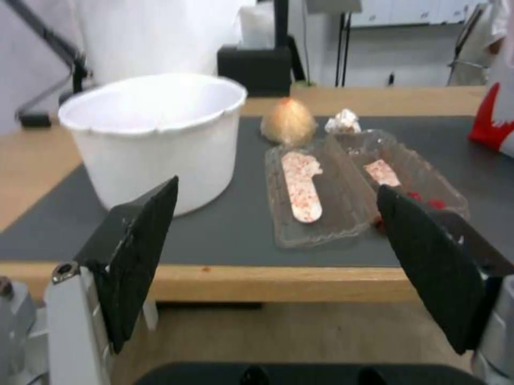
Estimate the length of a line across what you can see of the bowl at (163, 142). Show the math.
Physical span ~ 18.2 cm
Edges: (71, 134), (236, 149)
Span in pixels = sqrt((236 - 71)**2 + (149 - 134)**2) = 166 px
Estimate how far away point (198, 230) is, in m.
0.294
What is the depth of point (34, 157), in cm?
44.2
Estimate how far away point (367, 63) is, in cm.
309.7
